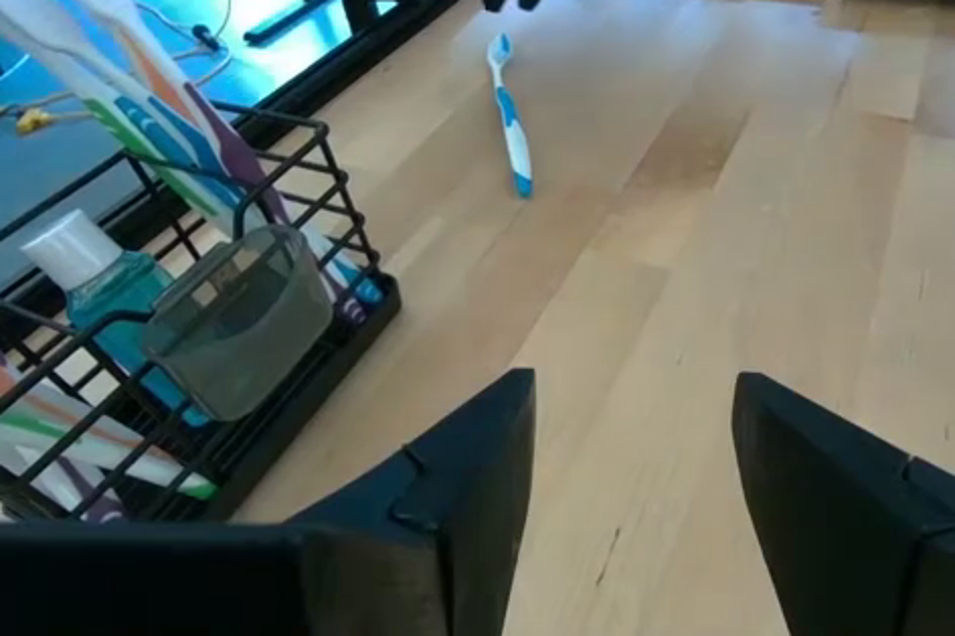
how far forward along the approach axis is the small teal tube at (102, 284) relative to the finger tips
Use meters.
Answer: It's 0.118 meters.
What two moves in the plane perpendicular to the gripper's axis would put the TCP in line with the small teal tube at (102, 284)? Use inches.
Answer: Move the gripper 7.0 inches left and 0.9 inches down.
